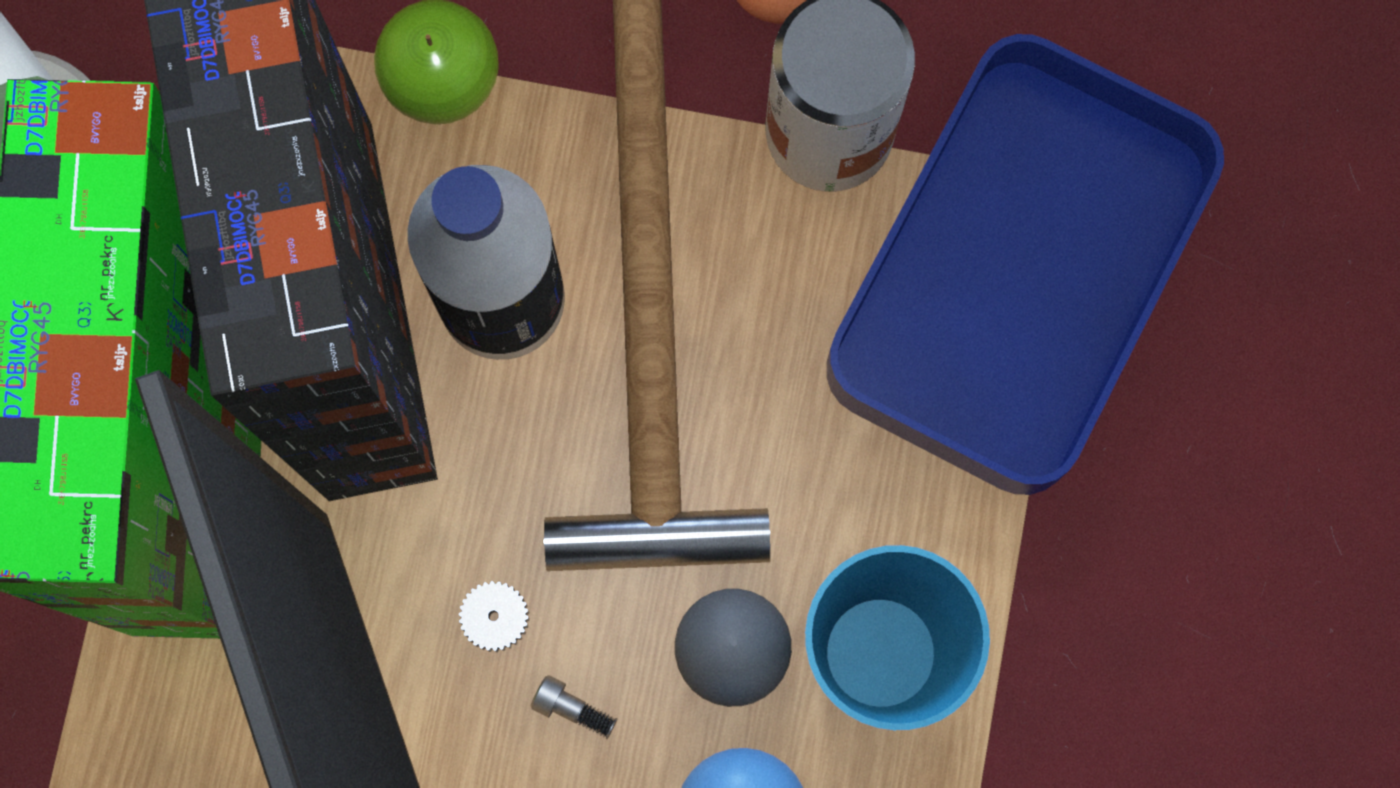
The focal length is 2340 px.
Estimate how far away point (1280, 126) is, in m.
1.205
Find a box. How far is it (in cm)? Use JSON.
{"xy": [86, 353], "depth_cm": 90.4}
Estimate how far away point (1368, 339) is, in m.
1.185
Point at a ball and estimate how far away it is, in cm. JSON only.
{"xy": [733, 647], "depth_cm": 109.8}
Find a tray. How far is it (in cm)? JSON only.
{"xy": [1024, 264], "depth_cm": 118.8}
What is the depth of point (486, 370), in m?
1.180
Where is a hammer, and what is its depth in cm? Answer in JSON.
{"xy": [650, 349], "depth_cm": 115.6}
